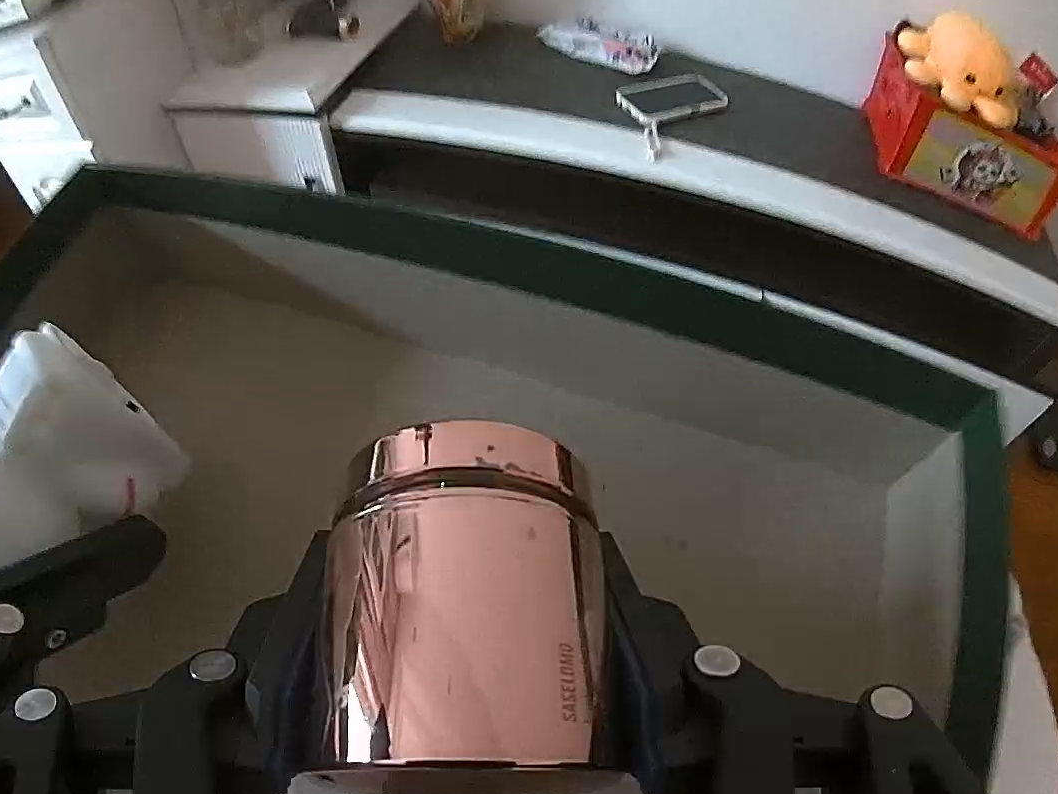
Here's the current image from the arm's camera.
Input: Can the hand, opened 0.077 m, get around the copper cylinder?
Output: yes
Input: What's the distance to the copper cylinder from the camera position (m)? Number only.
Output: 0.073
